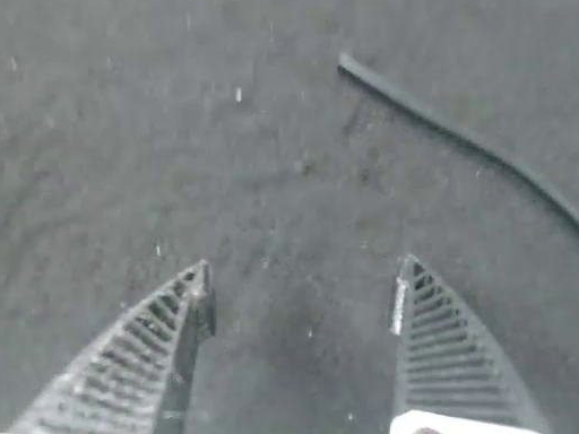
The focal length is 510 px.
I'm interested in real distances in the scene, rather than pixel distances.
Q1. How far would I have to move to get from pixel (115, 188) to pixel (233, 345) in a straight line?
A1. 0.061 m

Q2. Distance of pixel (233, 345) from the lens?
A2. 0.148 m

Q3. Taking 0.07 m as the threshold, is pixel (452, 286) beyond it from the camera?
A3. yep

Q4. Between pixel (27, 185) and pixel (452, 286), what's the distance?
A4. 0.134 m

